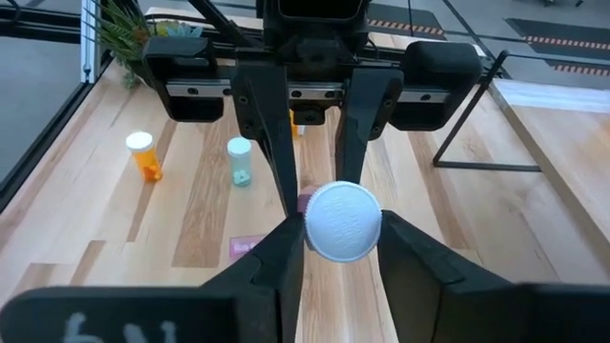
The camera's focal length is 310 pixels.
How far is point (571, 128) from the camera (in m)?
0.306
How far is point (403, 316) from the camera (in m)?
0.080
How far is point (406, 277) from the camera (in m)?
0.077
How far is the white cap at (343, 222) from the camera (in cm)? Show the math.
Actual size ≈ 2.6 cm
Endpoints: (343, 181), (343, 261)
Size in the image = 261 - 181 = 80 px
Distance from the camera = focal length × actual size / size in the image = 310 × 2.6 / 80 = 10.1 cm
